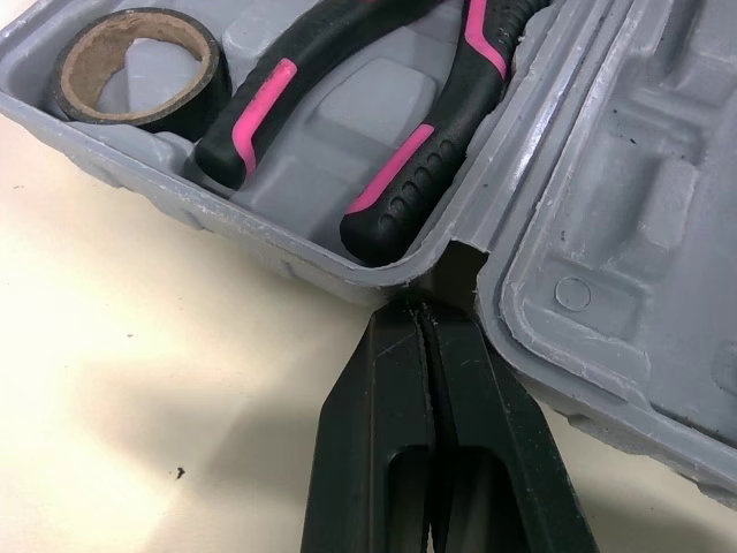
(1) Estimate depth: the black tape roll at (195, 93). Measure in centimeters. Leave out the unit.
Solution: 10.4
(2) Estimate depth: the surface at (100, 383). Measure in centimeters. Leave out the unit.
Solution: 9.8
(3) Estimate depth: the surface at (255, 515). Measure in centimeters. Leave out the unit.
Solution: 8.7
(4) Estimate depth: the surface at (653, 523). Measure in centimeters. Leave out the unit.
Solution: 8.4
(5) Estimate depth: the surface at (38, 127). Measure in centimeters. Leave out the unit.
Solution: 9.6
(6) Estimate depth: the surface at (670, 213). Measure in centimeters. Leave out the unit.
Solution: 10.3
